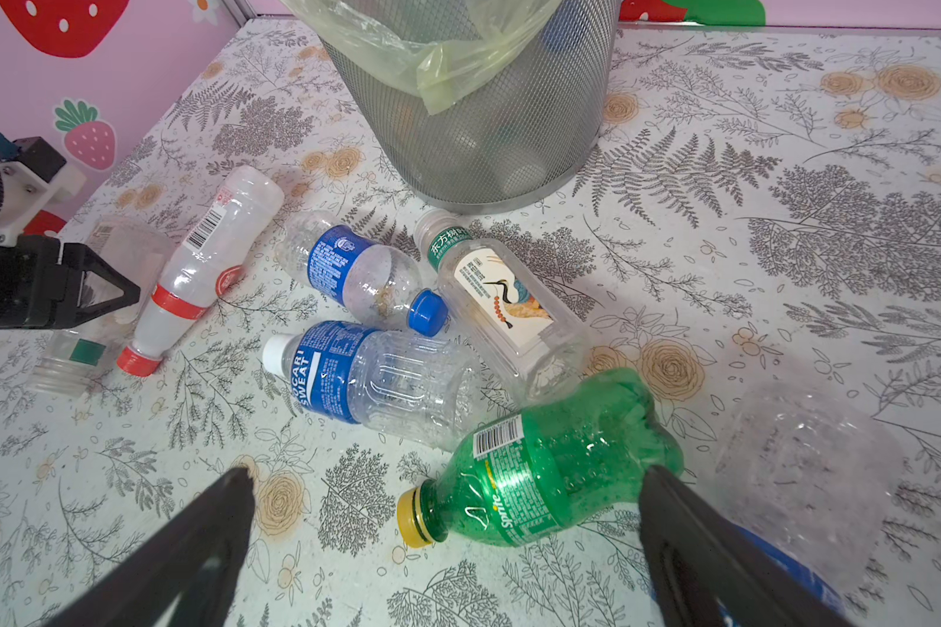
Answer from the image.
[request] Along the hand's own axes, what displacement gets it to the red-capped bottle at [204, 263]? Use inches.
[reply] 8.5 left, 2.9 down, 10.5 forward
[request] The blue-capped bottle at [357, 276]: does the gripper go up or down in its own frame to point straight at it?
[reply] down
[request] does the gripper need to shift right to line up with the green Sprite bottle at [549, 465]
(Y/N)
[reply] Y
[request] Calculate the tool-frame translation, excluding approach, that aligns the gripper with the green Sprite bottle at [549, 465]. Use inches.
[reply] 2.1 right, 3.5 down
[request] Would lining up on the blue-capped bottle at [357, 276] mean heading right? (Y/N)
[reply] N
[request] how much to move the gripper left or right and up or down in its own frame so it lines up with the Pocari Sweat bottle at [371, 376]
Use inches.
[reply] 1.7 left, 3.3 down
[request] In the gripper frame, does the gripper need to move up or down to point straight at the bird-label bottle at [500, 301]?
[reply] down
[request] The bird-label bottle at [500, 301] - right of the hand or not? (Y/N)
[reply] Y
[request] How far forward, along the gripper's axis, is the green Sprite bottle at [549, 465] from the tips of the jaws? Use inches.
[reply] 3.0
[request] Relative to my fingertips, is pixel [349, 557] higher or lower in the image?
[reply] lower
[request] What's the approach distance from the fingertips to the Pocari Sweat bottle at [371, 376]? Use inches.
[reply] 5.2
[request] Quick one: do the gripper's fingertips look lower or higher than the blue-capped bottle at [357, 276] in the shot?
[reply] lower
